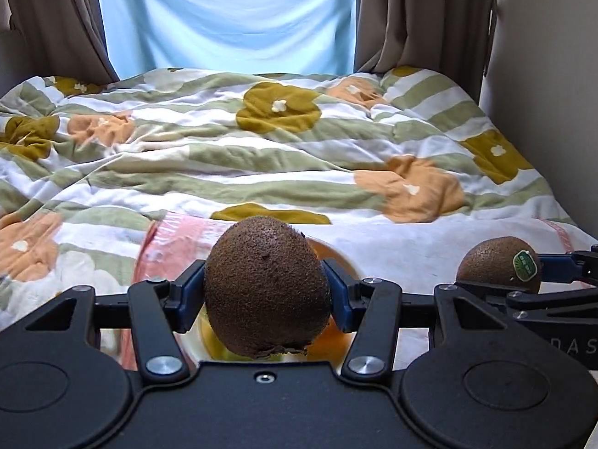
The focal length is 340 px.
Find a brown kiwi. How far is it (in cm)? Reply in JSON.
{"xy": [266, 286], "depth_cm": 11.5}
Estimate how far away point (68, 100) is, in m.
1.13
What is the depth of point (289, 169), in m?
0.85
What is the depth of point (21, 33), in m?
1.16
